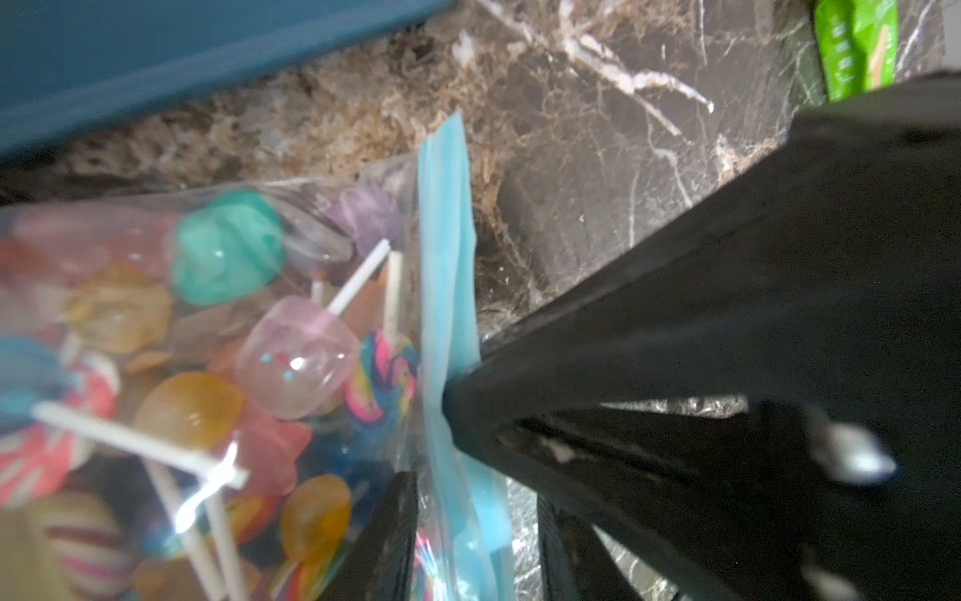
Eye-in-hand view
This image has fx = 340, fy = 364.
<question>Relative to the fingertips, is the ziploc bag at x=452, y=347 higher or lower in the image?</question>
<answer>The ziploc bag at x=452, y=347 is higher in the image.</answer>
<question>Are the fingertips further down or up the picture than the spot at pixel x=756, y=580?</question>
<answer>In the picture, the fingertips appear further up.</answer>
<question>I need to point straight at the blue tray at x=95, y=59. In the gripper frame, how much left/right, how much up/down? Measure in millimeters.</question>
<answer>It's 74 millimeters to the left and 98 millimeters up in the gripper's frame.</answer>
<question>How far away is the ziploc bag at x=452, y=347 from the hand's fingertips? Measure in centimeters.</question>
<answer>I'd put it at 4.5 centimeters.</answer>
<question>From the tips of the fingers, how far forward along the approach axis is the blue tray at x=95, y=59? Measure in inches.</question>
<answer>That'd be 0.6 inches.</answer>
